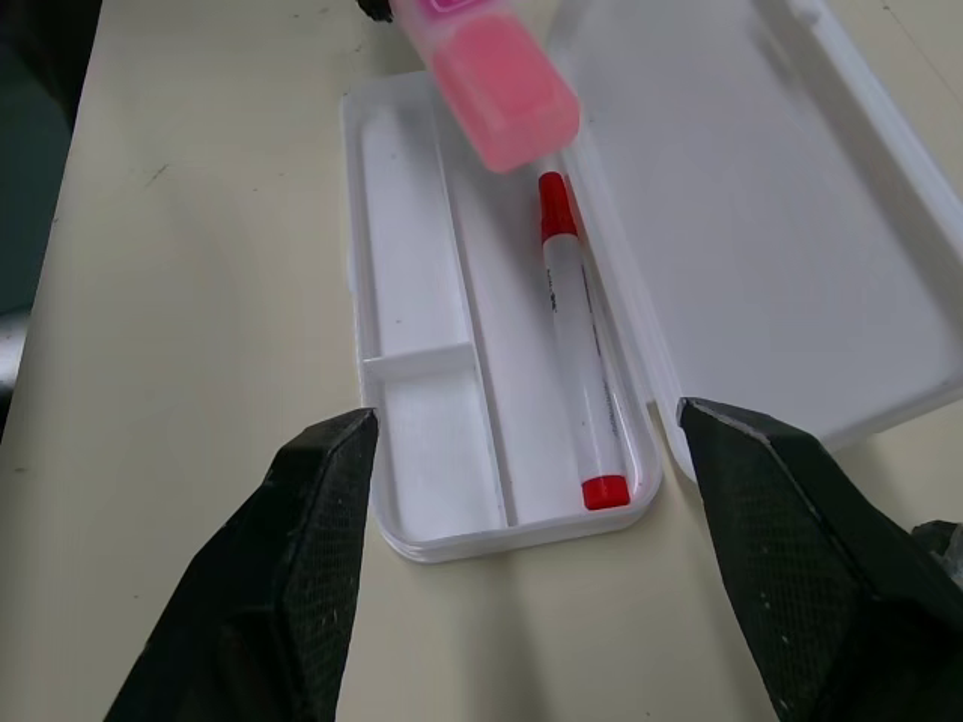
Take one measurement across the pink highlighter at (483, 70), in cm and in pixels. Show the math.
True span ≈ 2.6 cm
Endpoints: (444, 94), (533, 41)
Apparent span = √((533 − 444)² + (94 − 41)²) = 104 px
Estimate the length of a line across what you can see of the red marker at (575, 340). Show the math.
True span ≈ 1.3 cm
Endpoints: (557, 344), (595, 337)
Apparent span = √((595 − 557)² + (344 − 337)²) = 39 px
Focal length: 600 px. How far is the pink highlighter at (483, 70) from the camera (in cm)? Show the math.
Depth = focal length × true span / apparent span = 600 × 2.6 / 104 = 15.0 cm
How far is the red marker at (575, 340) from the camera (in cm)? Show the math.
Depth = focal length × true span / apparent span = 600 × 1.3 / 39 = 20.0 cm
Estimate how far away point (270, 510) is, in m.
0.07
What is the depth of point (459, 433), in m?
0.20
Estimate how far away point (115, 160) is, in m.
0.28
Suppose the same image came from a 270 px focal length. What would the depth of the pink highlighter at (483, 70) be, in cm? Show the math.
Depth = focal length × true span / apparent span = 270 × 2.6 / 104 = 6.8 cm
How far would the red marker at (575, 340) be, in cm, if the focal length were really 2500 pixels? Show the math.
Depth = focal length × true span / apparent span = 2500 × 1.3 / 39 = 83.3 cm
